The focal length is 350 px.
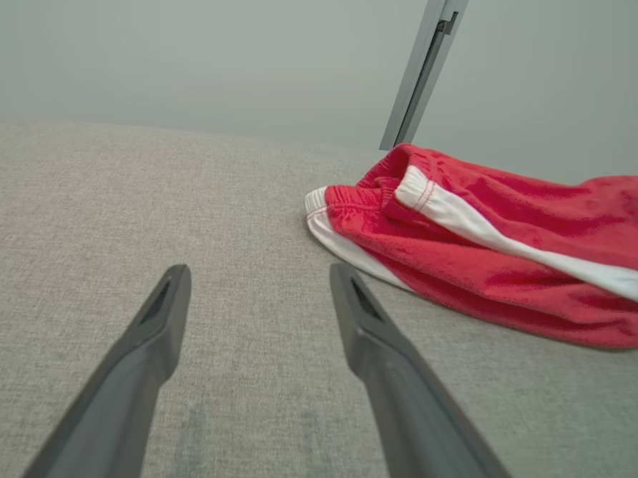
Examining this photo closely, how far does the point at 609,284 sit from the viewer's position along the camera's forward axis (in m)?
0.205

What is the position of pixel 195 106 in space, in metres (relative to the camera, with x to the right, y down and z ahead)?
(-0.223, -0.243, 0.620)

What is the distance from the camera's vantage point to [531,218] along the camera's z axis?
22.8 cm

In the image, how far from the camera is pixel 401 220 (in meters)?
0.221

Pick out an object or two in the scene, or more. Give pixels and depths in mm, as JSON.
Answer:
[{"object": "garment", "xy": [513, 241], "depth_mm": 207}]

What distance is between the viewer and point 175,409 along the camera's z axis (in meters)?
0.139

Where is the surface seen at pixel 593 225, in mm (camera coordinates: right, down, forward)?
(164, -8, 230)

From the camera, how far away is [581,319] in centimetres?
20.4

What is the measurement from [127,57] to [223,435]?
24.90 inches

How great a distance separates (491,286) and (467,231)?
33mm

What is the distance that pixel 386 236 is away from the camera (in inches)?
8.49

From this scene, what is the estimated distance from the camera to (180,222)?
0.233 meters

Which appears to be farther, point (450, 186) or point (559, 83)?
point (559, 83)

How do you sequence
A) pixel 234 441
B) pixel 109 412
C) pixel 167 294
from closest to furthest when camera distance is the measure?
1. pixel 109 412
2. pixel 167 294
3. pixel 234 441

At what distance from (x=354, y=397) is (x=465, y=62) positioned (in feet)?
2.282

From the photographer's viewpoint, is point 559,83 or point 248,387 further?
point 559,83

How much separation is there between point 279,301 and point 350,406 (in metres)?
0.065

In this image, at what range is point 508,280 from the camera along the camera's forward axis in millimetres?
203
